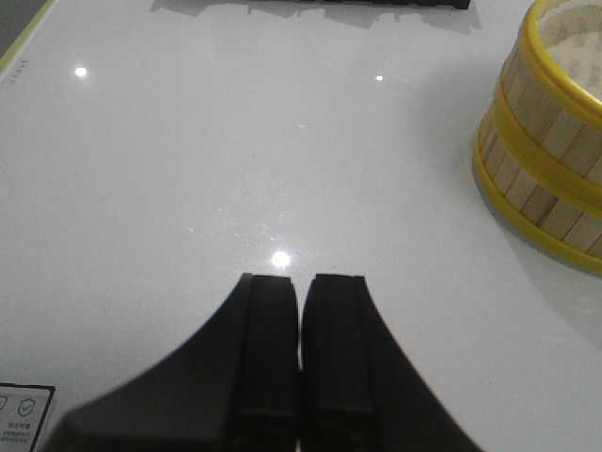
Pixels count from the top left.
> Give the depth of the point at (318,403) relative to the camera. Measure in meters. Leave out the unit.
0.073
> Give the depth of the point at (568,192) relative to the camera. Measure in meters. Leave out the unit.
0.325
> Give the depth of the point at (147,331) relative to the camera. Measure in meters. Leave out the unit.
0.322
> Give the depth of the point at (208,27) relative to the camera. Measure in meters. Leave out the unit.
0.561
> Give the depth of the point at (175,343) relative to the camera. Measure in meters. Leave out the unit.
0.316
> Give the depth of the point at (426,88) relative to the camera. Measure in meters. Leave out the unit.
0.497
> distance camera the point at (559,347)
Measure in meters. Leave out the unit.
0.321
> What is the true 3D distance from the point at (559,347) to the point at (147,331) (meters)? Leave out the unit.
0.285
